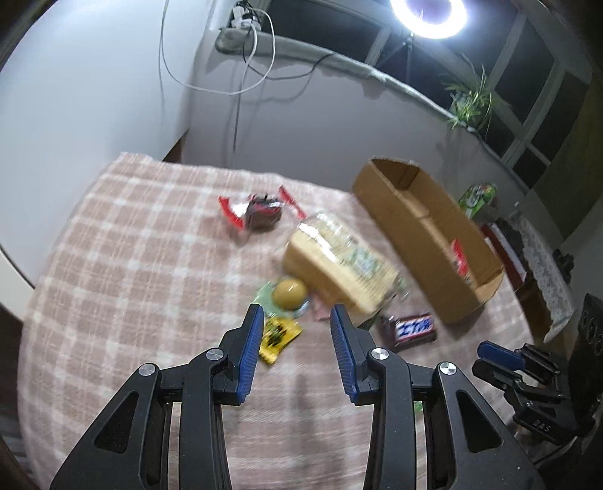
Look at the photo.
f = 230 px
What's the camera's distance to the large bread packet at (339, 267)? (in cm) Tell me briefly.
Depth: 19.9 centimeters.
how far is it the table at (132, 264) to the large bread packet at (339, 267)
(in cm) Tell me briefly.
Best guess: 18.7 centimeters.
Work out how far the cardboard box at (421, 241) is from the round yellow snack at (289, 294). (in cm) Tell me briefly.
My estimate is 17.2 centimeters.
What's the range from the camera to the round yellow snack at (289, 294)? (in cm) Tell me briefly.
The round yellow snack at (289, 294) sits about 19.0 centimeters away.
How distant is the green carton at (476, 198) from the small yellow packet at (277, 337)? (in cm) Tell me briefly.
~100.1 centimeters
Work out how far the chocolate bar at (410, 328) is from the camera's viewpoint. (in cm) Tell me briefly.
20.0 centimeters from the camera.
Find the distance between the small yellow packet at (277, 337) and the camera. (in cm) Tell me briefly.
The depth is 17.1 centimeters.
